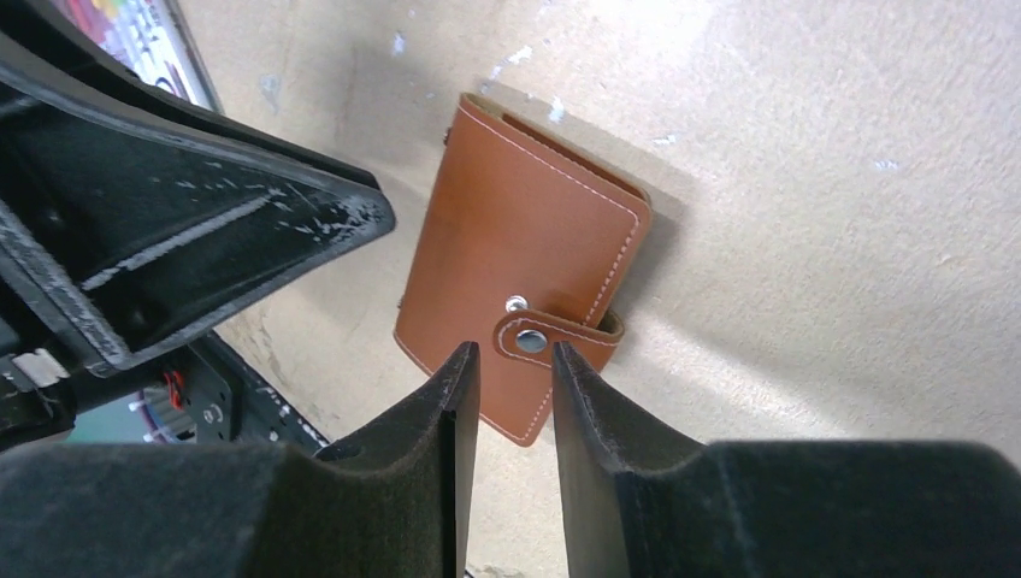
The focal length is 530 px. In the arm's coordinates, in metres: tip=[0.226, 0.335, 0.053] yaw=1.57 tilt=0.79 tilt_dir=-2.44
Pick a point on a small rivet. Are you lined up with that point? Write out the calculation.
Small rivet: pixel (530, 340)
Going straight down, the gripper lands at: (543, 333)
Error right in the image ≈ -0.005 m
Error up in the image ≈ -0.003 m
Image right, in the arm's axes = (cos(yaw), sin(yaw)) = (cos(1.57), sin(1.57)) = (0.001, 1.000)
Image up, in the arm's axes = (-sin(yaw), cos(yaw)) = (-1.000, 0.001)
Move = error right · image right + error up · image up = -0.005 · (0.001, 1.000) + (-0.003) · (-1.000, 0.001) = (0.003, -0.005) m
Goal = tip + move = (0.226, 0.335) + (0.003, -0.005) = (0.229, 0.330) m
Length of the move = √(0.003² + (-0.005)²) = 0.006 m
Lined up (within 0.02 m)? 0.006 < 0.02, so yes
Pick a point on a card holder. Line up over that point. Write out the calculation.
Card holder: pixel (537, 217)
Going straight down, the gripper lands at: (543, 333)
Error right in the image ≈ -0.009 m
Error up in the image ≈ 0.034 m
Image right, in the arm's axes = (cos(yaw), sin(yaw)) = (cos(1.57), sin(1.57)) = (0.001, 1.000)
Image up, in the arm's axes = (-sin(yaw), cos(yaw)) = (-1.000, 0.001)
Move = error right · image right + error up · image up = -0.009 · (0.001, 1.000) + 0.034 · (-1.000, 0.001) = (-0.034, -0.009) m
Goal = tip + move = (0.226, 0.335) + (-0.034, -0.009) = (0.192, 0.326) m
Length of the move = √((-0.034)² + (-0.009)²) = 0.035 m
Already lined up (within 0.02 m)? 0.035 ≥ 0.02, so no
